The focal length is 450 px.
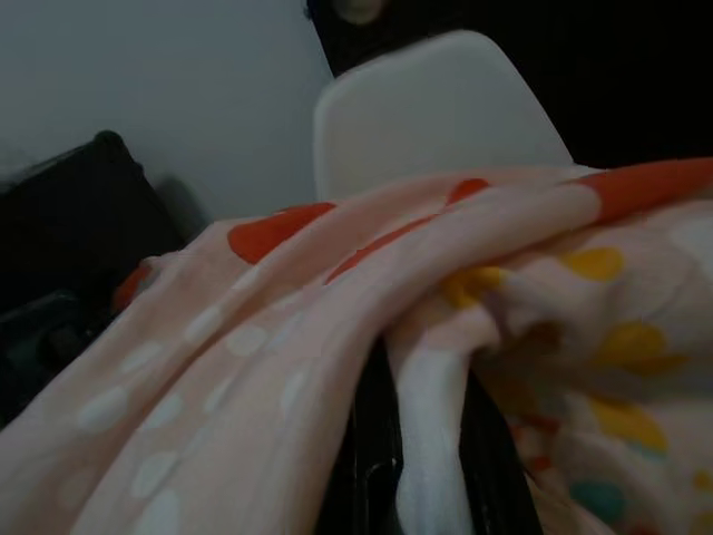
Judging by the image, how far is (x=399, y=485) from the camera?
6.4 cm

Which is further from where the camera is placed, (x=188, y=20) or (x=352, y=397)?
(x=188, y=20)

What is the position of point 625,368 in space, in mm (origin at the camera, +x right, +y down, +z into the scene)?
(53, 21, 88)

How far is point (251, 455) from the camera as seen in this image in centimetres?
6.9

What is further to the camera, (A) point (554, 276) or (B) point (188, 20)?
(B) point (188, 20)

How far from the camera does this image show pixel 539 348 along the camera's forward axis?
0.087m

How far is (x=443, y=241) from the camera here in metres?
0.083

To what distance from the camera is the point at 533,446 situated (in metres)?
0.094

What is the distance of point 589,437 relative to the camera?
0.091 m

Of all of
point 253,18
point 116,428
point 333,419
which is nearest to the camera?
point 333,419

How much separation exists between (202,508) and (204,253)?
9.4 cm

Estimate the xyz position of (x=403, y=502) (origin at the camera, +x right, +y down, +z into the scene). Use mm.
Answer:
(6, 33, 63)

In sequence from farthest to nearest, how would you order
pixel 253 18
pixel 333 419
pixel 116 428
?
1. pixel 253 18
2. pixel 116 428
3. pixel 333 419

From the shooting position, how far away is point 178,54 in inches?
34.95

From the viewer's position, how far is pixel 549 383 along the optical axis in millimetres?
92

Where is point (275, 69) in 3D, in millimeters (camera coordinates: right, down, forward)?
(-160, -378, 887)

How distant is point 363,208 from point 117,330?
7.9 centimetres

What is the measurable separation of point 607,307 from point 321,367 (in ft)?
0.170

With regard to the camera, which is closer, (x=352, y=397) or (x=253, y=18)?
(x=352, y=397)

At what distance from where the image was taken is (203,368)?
0.114 meters

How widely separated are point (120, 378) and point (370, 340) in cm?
8.0

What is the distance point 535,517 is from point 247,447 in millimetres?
43
